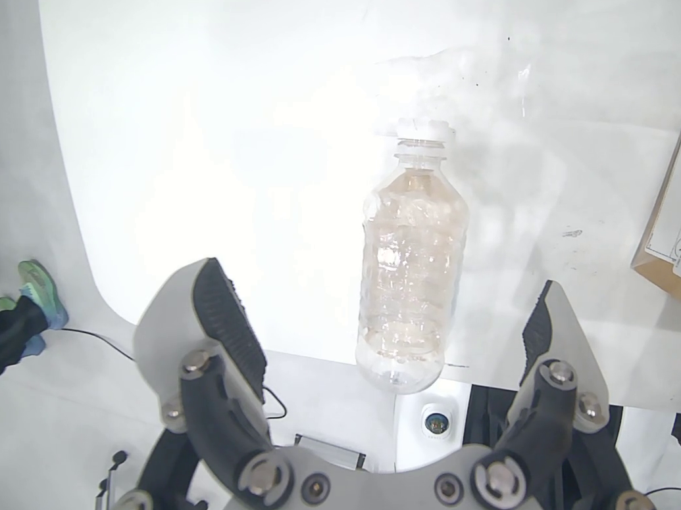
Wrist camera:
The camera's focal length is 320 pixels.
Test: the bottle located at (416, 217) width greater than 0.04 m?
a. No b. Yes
b
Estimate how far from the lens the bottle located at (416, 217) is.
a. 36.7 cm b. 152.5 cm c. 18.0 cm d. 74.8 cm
c
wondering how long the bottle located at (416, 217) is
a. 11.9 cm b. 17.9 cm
b
